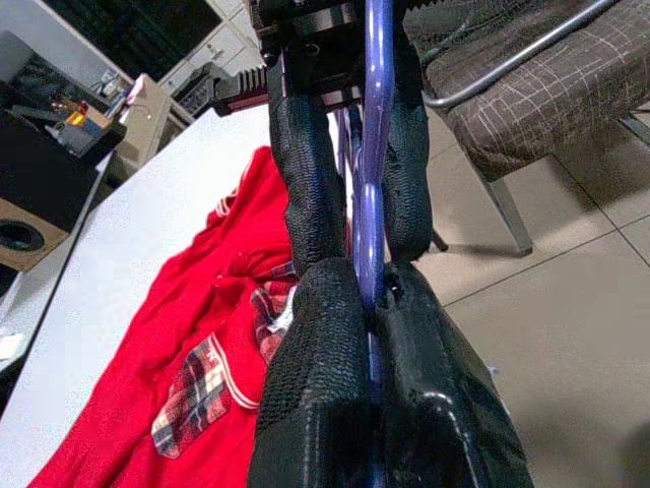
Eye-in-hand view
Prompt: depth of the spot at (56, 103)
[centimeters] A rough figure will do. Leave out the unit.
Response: 121

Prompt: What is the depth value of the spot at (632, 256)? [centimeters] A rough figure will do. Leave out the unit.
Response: 86

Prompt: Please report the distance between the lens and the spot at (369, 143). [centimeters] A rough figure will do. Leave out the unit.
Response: 8

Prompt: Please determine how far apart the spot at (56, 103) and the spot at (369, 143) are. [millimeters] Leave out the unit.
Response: 1434

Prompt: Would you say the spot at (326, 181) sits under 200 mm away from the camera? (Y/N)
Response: Y

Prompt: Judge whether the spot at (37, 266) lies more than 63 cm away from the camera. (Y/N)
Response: Y

